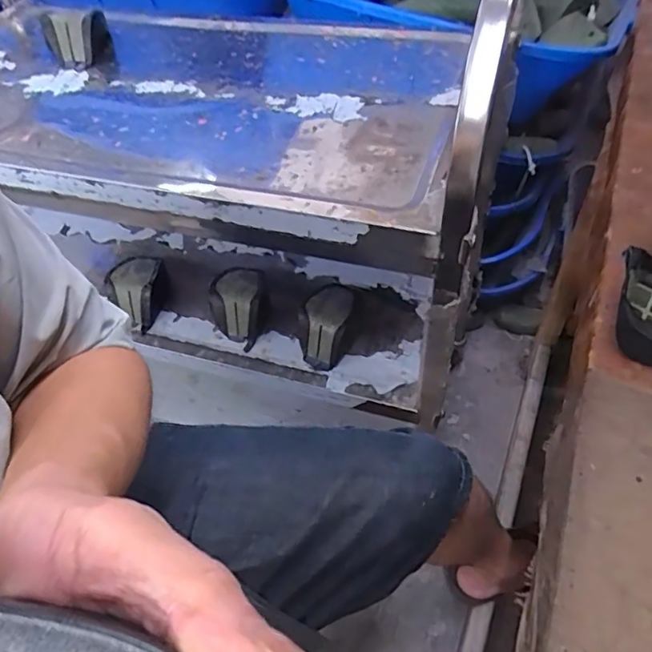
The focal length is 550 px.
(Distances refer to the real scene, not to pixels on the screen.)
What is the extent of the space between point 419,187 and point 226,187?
7.44 inches

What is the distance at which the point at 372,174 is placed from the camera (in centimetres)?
55.1

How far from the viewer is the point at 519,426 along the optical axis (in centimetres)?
101.2

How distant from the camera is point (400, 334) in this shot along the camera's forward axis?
2.497ft

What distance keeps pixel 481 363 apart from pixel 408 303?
57.0cm

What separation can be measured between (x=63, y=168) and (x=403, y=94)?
0.39 meters

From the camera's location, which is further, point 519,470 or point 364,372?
point 519,470

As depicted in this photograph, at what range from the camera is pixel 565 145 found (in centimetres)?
95.1

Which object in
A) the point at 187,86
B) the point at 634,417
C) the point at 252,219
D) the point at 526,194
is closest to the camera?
the point at 634,417

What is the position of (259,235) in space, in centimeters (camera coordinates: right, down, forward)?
(-6.6, -8.9, 54.1)

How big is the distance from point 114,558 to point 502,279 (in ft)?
3.87

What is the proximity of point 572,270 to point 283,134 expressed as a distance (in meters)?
0.64

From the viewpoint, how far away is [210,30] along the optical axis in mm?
845

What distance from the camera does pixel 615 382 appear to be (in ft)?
1.29

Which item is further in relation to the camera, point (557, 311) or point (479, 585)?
point (557, 311)

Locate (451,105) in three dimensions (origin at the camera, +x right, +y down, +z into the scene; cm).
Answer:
(14.0, -24.6, 60.8)

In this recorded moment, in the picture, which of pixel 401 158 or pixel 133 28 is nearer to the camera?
pixel 401 158

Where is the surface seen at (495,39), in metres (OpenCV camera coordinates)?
(0.137, -0.232, 0.442)

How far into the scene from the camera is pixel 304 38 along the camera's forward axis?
2.604 ft

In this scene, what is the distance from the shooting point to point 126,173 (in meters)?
0.57

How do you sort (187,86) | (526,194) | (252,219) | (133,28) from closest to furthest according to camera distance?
(252,219)
(187,86)
(133,28)
(526,194)

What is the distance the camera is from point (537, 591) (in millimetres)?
339

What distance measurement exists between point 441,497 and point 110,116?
582mm
